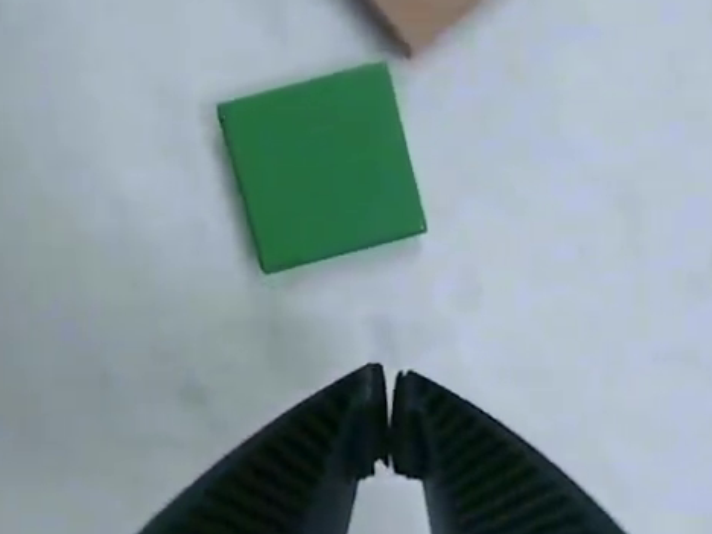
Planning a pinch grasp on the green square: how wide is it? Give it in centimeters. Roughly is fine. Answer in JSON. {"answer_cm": 4}
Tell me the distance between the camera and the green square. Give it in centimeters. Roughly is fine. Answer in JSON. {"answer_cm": 14}
